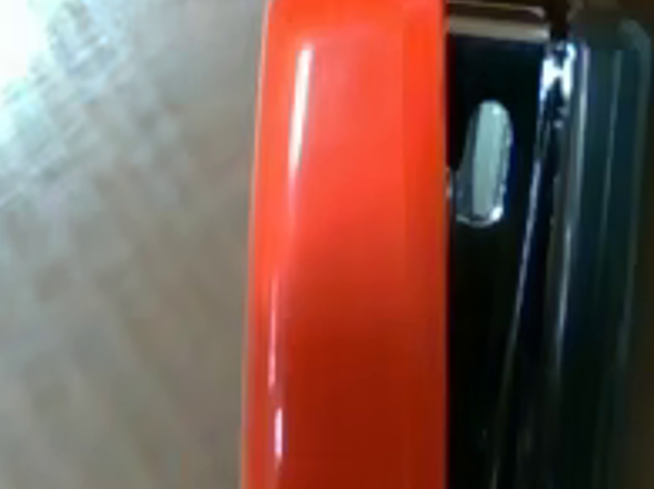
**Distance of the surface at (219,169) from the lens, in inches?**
3.4 inches

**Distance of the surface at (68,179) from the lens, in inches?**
3.5 inches

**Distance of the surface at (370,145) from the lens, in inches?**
2.6 inches

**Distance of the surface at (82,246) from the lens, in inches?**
3.5 inches

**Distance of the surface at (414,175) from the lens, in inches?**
2.6 inches

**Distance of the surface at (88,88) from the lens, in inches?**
3.3 inches

